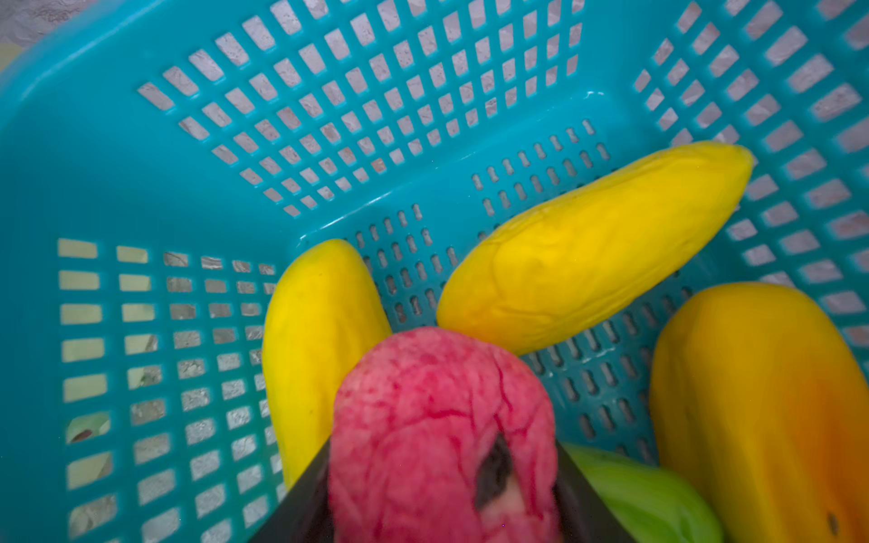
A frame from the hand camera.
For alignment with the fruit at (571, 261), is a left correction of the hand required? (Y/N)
N
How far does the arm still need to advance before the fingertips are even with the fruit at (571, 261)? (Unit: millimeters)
29 mm
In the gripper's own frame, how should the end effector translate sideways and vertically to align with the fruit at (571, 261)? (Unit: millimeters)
right by 46 mm, then up by 43 mm
